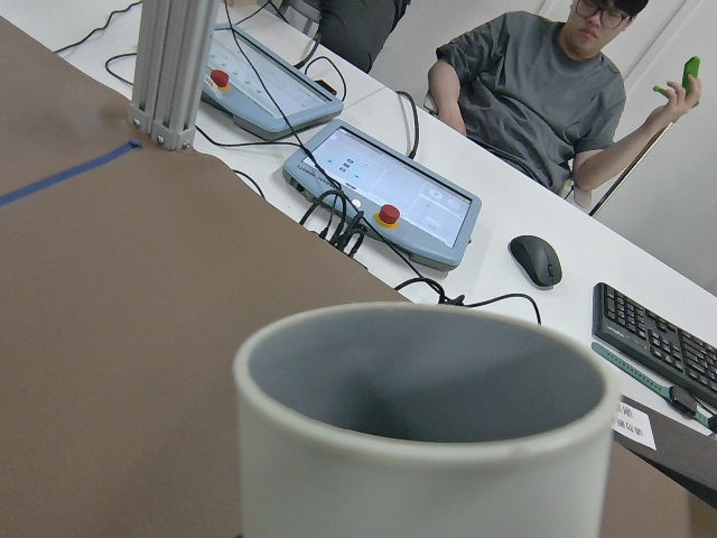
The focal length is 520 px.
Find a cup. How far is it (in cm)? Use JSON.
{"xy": [397, 419], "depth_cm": 16.1}
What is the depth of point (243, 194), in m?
0.552
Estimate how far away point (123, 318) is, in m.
0.398
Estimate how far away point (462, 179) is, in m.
0.994
